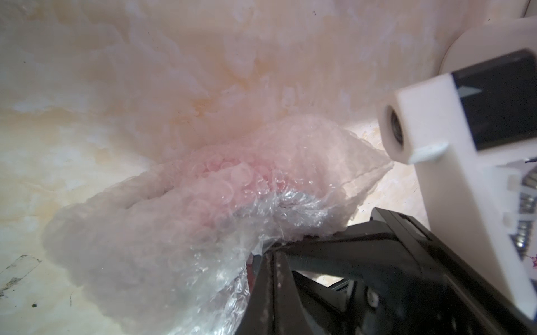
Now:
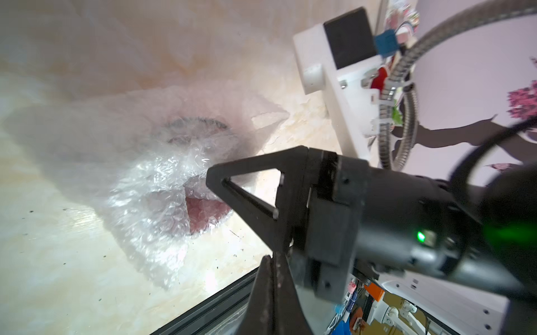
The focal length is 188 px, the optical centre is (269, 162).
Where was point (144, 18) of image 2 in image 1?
[195, 25]
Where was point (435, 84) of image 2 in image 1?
out of view
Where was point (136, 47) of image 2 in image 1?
[189, 64]
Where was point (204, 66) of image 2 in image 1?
[268, 71]
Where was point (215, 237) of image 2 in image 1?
hidden
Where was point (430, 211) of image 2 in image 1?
moved
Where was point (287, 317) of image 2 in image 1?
on the gripper
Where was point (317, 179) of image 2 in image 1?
moved
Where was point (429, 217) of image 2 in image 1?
moved
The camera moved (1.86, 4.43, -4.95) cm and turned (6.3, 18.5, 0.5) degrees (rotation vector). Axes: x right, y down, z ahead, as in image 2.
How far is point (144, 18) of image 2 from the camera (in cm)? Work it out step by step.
Same point in image 1: (195, 25)
Lens distortion: small, but non-square pixels can throw off triangulation
Depth ≈ 16.3 cm
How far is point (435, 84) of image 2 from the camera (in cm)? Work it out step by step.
Same point in image 1: out of view, so can't triangulate
Depth ≈ 56.4 cm
